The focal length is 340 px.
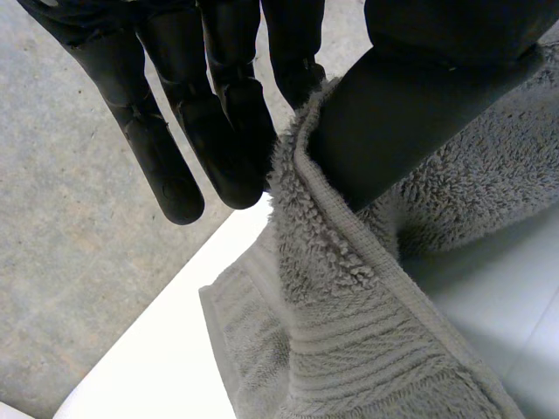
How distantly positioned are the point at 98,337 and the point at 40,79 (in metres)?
0.42

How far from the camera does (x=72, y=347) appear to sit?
0.56m

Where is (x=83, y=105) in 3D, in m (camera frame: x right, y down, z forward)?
(-0.313, -0.171, 0.541)

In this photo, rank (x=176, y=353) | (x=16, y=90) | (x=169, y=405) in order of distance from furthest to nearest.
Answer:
(x=16, y=90), (x=176, y=353), (x=169, y=405)

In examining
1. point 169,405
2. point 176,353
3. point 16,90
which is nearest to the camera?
point 169,405

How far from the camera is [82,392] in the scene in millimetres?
529

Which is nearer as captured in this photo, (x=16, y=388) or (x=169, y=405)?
(x=169, y=405)

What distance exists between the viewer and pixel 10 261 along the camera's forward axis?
1.708 ft

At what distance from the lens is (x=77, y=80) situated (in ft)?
1.75

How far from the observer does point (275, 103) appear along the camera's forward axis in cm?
67.1

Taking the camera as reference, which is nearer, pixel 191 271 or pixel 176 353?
pixel 176 353

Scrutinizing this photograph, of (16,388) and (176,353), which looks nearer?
(176,353)

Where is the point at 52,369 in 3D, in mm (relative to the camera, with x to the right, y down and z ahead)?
(-371, 257, 555)

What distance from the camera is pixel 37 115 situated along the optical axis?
0.52 metres

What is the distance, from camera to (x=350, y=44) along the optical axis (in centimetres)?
72.7

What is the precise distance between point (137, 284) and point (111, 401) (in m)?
0.19

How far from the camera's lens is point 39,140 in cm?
52.2

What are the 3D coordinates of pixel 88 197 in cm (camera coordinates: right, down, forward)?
(-31.2, -2.4, 55.5)

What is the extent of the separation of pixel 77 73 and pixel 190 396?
50.1 cm

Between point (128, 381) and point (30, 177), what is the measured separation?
34.0 centimetres

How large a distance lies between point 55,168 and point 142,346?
308 mm

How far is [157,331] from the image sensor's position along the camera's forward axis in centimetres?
51.5
